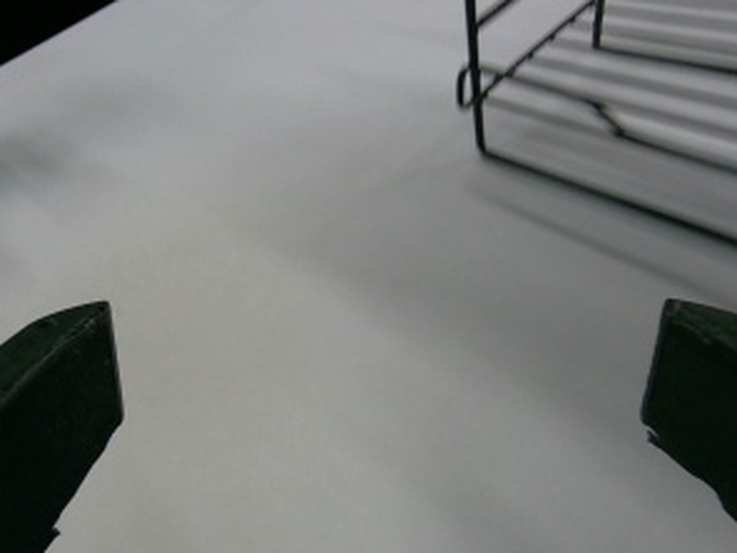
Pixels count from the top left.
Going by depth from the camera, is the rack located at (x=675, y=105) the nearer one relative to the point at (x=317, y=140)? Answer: Yes
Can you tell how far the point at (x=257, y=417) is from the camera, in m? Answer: Around 0.20 m
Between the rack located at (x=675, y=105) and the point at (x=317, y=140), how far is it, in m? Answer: Around 0.18 m
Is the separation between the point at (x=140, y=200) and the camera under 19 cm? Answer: No
